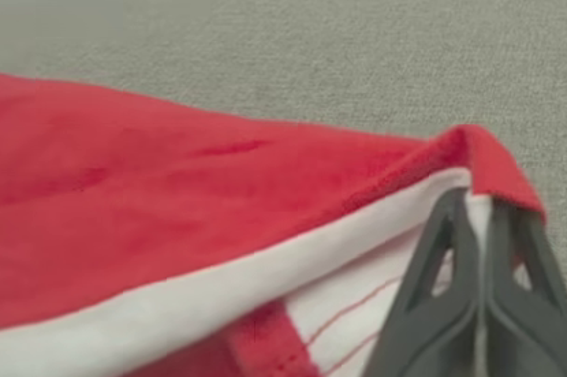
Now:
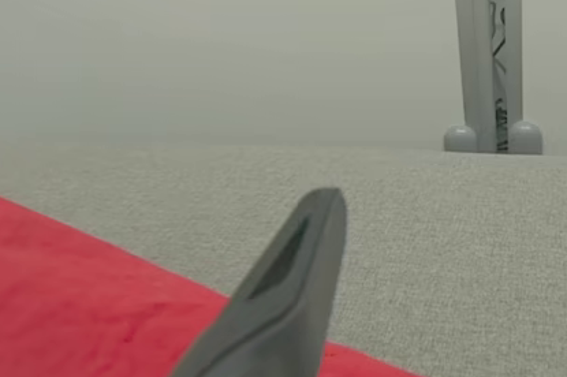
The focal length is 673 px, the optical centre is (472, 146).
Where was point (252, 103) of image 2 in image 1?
out of view
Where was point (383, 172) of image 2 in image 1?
out of view
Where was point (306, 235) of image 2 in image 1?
on the gripper
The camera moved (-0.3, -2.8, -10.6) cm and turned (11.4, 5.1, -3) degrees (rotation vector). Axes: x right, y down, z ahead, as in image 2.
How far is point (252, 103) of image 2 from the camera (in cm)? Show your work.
Match in image 1: out of view, so can't triangulate
Depth ≈ 79.7 cm
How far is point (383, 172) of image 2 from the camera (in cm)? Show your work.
Match in image 1: out of view, so can't triangulate
Depth ≈ 44.4 cm
